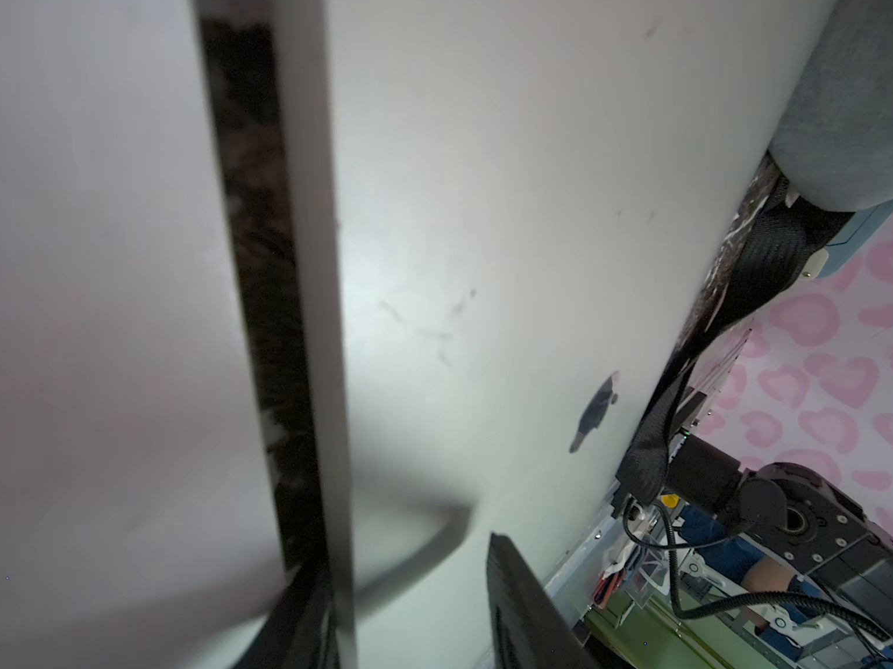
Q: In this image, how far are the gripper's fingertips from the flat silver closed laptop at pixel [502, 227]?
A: 76 mm
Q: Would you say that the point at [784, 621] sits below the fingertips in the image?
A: yes
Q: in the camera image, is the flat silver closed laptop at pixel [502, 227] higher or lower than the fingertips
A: higher
